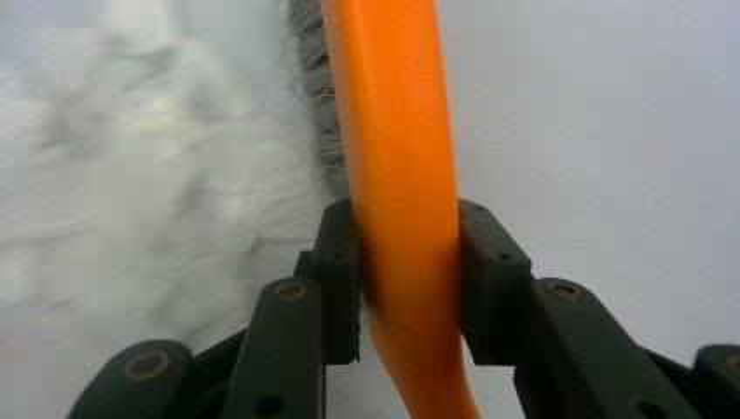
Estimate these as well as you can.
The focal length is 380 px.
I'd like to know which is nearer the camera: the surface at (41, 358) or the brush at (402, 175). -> The brush at (402, 175)
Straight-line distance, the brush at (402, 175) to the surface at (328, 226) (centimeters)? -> Approx. 2.2 cm
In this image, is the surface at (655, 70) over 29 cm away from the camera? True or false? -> False
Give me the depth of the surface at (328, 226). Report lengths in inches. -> Approx. 3.6 in
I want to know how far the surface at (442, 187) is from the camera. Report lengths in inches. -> Approx. 3.3 in
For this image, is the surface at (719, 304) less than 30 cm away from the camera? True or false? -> True
